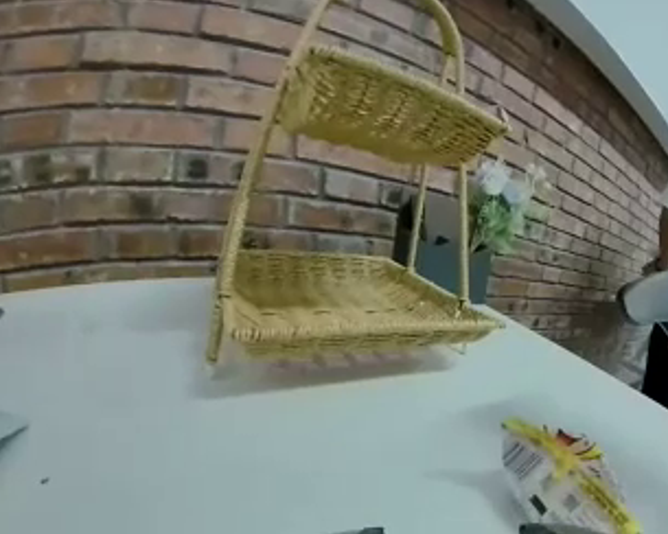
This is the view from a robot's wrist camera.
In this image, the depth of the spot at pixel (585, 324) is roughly 111.6 centimetres.
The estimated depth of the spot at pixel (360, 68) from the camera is 20.3 centimetres.
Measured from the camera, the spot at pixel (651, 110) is 76.0 centimetres away.
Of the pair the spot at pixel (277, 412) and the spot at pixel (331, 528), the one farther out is the spot at pixel (277, 412).
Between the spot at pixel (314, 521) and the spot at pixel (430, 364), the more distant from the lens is the spot at pixel (430, 364).
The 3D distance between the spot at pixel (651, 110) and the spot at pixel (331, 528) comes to 134.0 centimetres.
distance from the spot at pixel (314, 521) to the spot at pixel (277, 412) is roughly 9.0 centimetres
